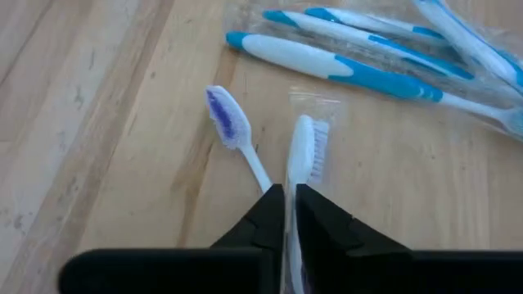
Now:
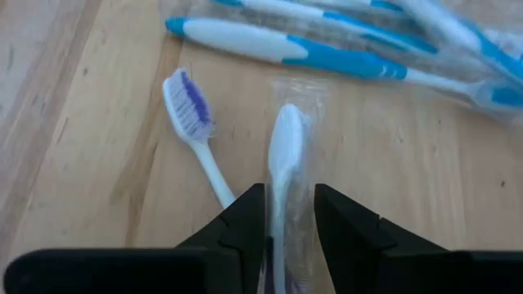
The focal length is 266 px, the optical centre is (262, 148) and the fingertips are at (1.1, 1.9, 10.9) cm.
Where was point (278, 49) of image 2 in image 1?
[326, 67]
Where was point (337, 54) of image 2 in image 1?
[379, 75]
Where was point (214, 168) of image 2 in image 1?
[261, 168]
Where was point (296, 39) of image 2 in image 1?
[343, 59]
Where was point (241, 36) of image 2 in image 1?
[292, 53]
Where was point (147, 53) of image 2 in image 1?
[207, 62]
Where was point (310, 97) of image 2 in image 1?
[349, 112]
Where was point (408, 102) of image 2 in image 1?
[442, 123]
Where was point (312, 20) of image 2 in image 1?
[358, 42]
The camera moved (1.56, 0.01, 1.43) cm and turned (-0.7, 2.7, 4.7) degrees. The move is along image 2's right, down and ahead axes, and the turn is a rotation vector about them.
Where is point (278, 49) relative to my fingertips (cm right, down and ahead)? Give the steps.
Same point in image 1: (326, 67)
Lens distortion: small
Without the rotation = (326, 67) rotated by (0.7, -2.7, -4.7) degrees = (306, 60)
Parallax in x = 306 - 278 = 28 px
Pixels from centre = 306 - 262 = 44 px
Depth = (focal length * move right - pixels from centre * move ahead) / parallax = (266 * 1.56 - 44 * 1.43) / 28 = (414.96 - 62.92) / 28 = 352.04 / 28 = 12.6 cm
Right of the camera = (x - centre x) * depth / focal length = (278 - 262) * 12.6 / 266 = 0.8 cm
Down from the camera = (y - centre y) * depth / focal length = (49 - 148) * 12.6 / 266 = -4.7 cm
From the fingertips = (right, down, depth) - fingertips = (0.8, -4.7, 12.6) - (1.1, 1.9, 10.9) = (-0.3, -6.6, 1.7) cm
Between the fingers? no
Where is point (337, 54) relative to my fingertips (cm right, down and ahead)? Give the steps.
Same point in image 1: (379, 75)
Lens distortion: small
Without the rotation = (379, 75) rotated by (0.7, -2.7, -4.7) degrees = (358, 64)
Parallax in x = 358 - 337 = 21 px
Pixels from centre = 358 - 262 = 96 px
Depth = (focal length * move right - pixels from centre * move ahead) / parallax = (266 * 1.56 - 96 * 1.43) / 21 = (414.96 - 137.28) / 21 = 277.68 / 21 = 13.2 cm
Right of the camera = (x - centre x) * depth / focal length = (337 - 262) * 13.2 / 266 = 3.7 cm
Down from the camera = (y - centre y) * depth / focal length = (54 - 148) * 13.2 / 266 = -4.7 cm
From the fingertips = (right, down, depth) - fingertips = (3.7, -4.7, 13.2) - (1.1, 1.9, 10.9) = (2.6, -6.6, 2.3) cm
Between the fingers? no
